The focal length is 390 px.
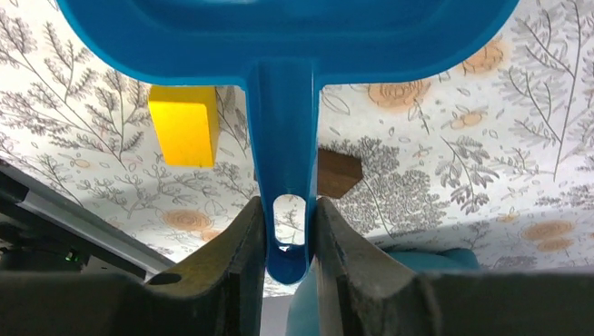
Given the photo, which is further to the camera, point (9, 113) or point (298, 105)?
point (9, 113)

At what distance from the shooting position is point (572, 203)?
0.300 metres

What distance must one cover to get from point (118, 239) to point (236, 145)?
19.8cm

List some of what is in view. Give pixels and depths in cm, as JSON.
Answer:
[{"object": "yellow block", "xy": [183, 124], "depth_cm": 17.7}, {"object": "brown block", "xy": [339, 172], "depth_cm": 23.5}]

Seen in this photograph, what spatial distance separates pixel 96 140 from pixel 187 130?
0.082 m

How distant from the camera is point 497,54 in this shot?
0.175 m

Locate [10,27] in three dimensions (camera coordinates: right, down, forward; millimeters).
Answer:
(-120, -59, 160)

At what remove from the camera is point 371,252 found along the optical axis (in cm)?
9.0

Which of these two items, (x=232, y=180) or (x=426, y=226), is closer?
(x=232, y=180)

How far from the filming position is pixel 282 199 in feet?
0.429

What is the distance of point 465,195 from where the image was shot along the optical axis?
286mm

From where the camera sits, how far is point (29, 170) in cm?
25.3

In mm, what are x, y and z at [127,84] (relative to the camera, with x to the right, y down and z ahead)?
(-83, -41, 190)

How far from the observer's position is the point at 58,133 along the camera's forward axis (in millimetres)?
222

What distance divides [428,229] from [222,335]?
0.972 feet

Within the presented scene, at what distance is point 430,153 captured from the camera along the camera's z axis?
0.242 m

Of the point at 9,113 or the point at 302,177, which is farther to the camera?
the point at 9,113

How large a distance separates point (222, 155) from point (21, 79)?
4.33 inches
